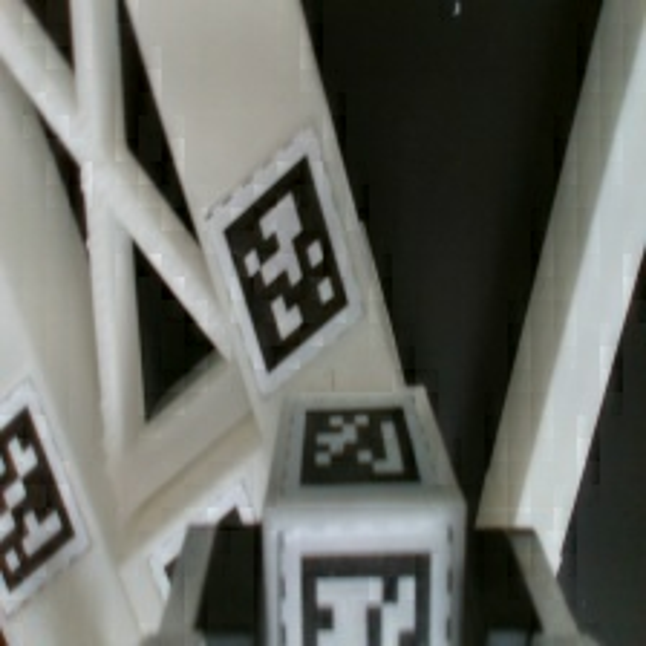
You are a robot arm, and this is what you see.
**Does the surface at (546,390) sit beyond the 40 cm mark from the camera?**
No.

**6 cm: is the surface at (73,520) farther than that from the camera?**
Yes.

**Can you tell how far the surface at (165,105) is from the camera?**
9.1 cm.

**I need the actual distance from the surface at (165,105) to the surface at (73,520), not the on-screen one.**
5.8 cm.

**which is deeper the surface at (90,578) or the surface at (581,321)**
The surface at (581,321).

**From this vantage point, how far off is the surface at (145,592)?**
10.7 cm.

